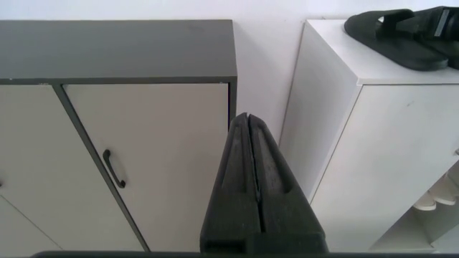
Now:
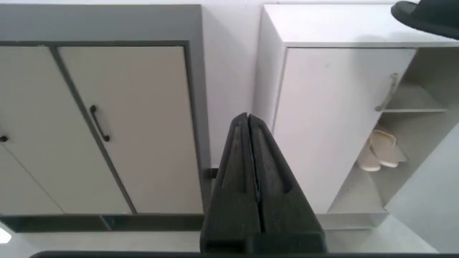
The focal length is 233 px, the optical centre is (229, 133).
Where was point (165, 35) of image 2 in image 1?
[202, 67]
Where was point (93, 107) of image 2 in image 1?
[107, 151]
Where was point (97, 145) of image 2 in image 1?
[110, 192]
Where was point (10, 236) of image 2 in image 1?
out of view
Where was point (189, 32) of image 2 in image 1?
[232, 63]
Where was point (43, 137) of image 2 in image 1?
[44, 183]
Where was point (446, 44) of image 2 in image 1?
out of view
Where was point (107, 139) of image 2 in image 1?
[123, 185]
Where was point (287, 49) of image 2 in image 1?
[362, 86]
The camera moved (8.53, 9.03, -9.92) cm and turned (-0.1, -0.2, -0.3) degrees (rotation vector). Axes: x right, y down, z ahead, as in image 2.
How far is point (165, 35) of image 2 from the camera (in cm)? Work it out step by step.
In image 1: (202, 67)
Lens distortion: small
Without the rotation = (202, 67) rotated by (0.1, 0.2, 0.3) degrees = (203, 66)
Disparity in x = 203 − 165 = 38 px
Pixels from centre = 203 − 229 = -26 px
Depth = (focal length × move right − pixels from centre × move ahead) / disparity = (233 × 8.53 − (-26) × (-9.92)) / 38 = (1987.49 − 257.92) / 38 = 1729.57 / 38 = 45.5 cm
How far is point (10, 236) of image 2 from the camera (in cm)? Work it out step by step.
In image 1: out of view, so can't triangulate
Depth by eye ≈ 89.0 cm
